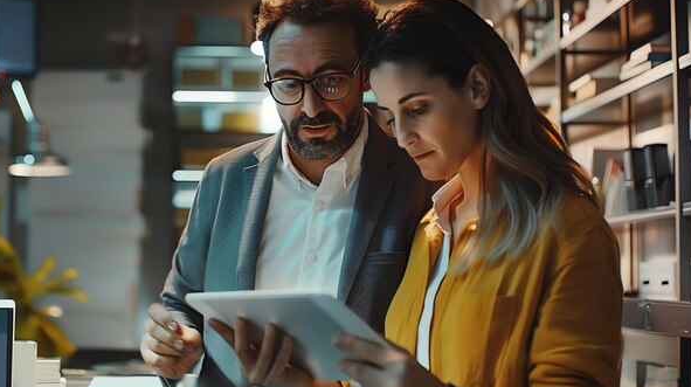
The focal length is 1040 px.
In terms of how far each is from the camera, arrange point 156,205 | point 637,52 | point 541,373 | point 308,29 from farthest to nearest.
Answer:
point 156,205 > point 637,52 > point 308,29 > point 541,373

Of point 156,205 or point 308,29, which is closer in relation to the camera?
point 308,29

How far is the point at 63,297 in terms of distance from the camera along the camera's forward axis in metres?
7.72

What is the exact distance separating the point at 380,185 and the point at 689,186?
2.07 meters

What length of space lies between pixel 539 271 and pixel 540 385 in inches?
7.0

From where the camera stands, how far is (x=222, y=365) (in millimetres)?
2365

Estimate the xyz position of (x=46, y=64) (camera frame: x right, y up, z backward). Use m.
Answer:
(-2.27, 0.97, -7.87)

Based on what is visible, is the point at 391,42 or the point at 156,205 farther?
the point at 156,205

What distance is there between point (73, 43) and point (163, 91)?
803mm

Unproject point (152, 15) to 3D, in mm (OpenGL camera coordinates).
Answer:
(-1469, 1354, -7916)

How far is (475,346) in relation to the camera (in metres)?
1.70

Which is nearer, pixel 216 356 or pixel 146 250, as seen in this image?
pixel 216 356

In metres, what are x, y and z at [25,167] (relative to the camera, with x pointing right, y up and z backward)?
(-2.34, 0.19, -7.60)

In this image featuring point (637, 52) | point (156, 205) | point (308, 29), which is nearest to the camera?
point (308, 29)

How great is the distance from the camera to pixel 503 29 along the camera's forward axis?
7.14 m

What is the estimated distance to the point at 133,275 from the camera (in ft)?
25.4

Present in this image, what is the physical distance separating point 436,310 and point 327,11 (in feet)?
2.52

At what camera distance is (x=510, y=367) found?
5.48 feet

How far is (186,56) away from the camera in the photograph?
770 cm

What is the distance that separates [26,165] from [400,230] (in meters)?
5.95

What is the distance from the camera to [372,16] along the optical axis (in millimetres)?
2280

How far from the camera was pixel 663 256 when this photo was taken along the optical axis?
4722 millimetres

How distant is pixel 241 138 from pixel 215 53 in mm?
661
